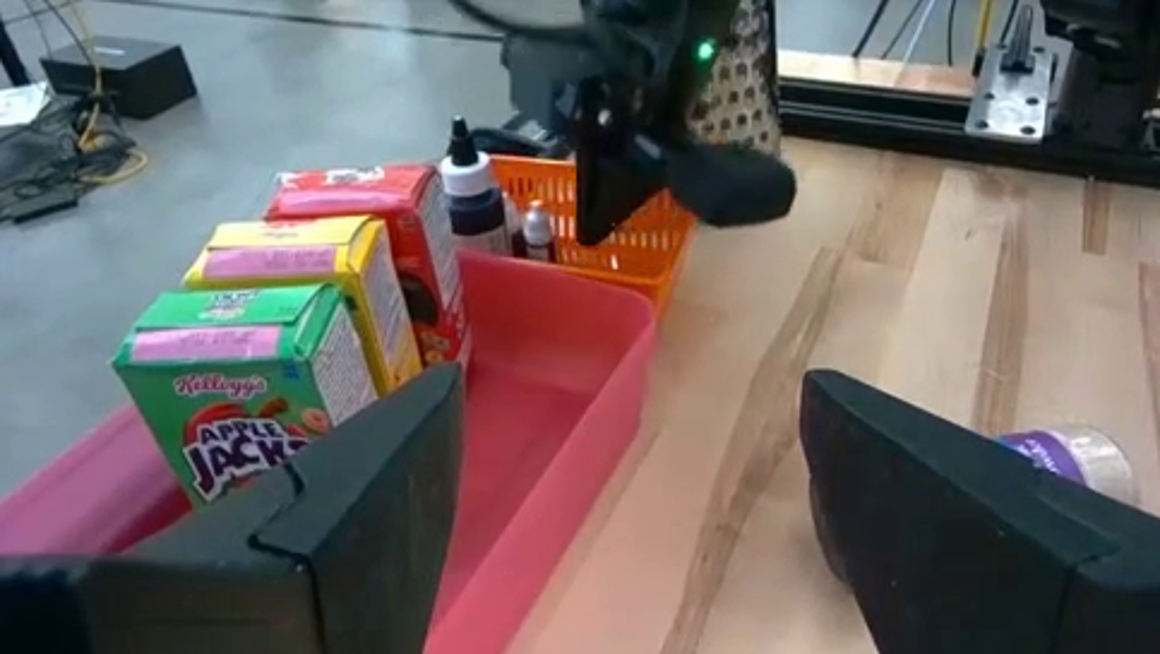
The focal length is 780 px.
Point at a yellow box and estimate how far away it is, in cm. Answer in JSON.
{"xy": [325, 251], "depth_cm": 30.5}
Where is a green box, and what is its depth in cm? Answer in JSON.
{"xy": [238, 364], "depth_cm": 26.6}
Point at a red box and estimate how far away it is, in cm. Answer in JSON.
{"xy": [395, 193], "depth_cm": 34.5}
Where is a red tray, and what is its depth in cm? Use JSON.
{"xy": [560, 325], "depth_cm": 39.7}
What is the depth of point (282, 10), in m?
3.924
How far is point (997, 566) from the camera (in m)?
0.066
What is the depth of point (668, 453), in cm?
37.0
